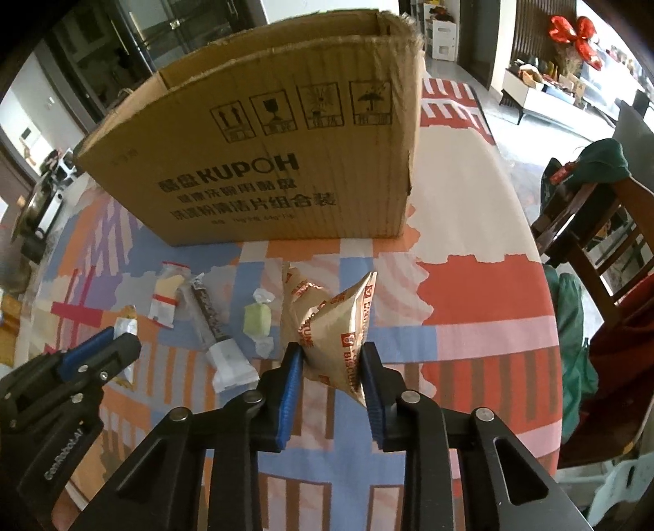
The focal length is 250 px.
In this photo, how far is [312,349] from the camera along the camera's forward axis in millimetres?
110

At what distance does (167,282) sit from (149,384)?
0.321 feet

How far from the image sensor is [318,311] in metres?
0.11

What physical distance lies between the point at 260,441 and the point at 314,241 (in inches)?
6.30

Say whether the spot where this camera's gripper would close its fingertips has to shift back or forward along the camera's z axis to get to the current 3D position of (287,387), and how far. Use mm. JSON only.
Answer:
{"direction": "back", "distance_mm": 45}

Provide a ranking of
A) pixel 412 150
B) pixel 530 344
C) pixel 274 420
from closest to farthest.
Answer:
pixel 274 420 → pixel 412 150 → pixel 530 344

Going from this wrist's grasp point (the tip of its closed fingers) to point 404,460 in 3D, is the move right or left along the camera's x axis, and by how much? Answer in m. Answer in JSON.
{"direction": "right", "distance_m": 0.046}

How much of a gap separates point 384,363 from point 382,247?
0.09 meters

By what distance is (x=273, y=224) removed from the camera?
0.18 metres

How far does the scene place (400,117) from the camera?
8.9 centimetres

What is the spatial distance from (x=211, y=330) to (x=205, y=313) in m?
0.02

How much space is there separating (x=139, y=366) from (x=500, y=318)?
12.25 inches

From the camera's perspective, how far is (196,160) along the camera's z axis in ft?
0.39

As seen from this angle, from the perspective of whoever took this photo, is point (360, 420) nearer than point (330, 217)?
Yes

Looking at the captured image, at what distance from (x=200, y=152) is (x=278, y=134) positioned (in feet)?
0.16

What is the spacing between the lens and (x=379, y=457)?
13.0 cm

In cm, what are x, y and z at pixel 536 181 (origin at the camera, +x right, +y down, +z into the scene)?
(126.3, -61.4, 106.5)

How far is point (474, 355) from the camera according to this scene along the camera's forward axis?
146 millimetres

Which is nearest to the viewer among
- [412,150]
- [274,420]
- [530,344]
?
[274,420]

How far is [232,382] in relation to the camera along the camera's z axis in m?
0.15

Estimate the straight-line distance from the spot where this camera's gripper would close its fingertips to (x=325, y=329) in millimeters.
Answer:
27

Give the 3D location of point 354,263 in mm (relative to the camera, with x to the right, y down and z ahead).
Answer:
(18, -13, 188)

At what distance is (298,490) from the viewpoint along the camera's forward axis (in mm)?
126

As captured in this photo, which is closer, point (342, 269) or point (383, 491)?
point (383, 491)

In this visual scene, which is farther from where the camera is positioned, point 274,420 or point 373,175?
point 373,175

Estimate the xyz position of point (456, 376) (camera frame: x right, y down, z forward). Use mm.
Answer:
(83, 63, 143)

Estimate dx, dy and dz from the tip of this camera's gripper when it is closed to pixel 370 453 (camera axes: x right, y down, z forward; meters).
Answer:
(0.024, 0.073, 0.003)
